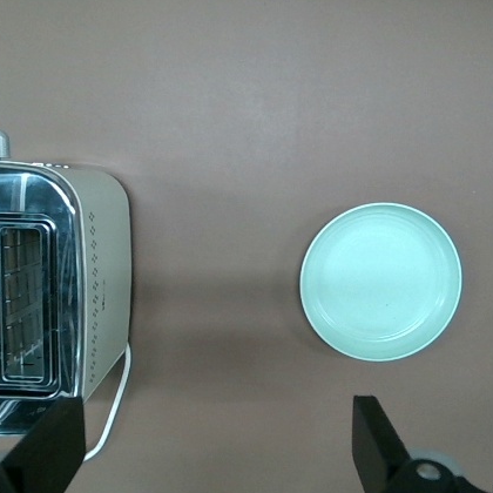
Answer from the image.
Query: A hand reaching in from which edge of the photo is more likely to knock the mint-green plate @ [382, 269], right or left?
a. right
b. left
Result: a
Query: Suppose the picture is rotated 270 degrees counterclockwise. Is the silver toaster then in the bottom or top half?
a. top
b. bottom
Result: a
Query: If this photo were flipped top to bottom, which half would the mint-green plate @ [382, 269] appear in, right or left?
a. right
b. left
Result: a
Query: Would the silver toaster get closer to the centre if the camera's view shifted right?
a. yes
b. no
Result: b
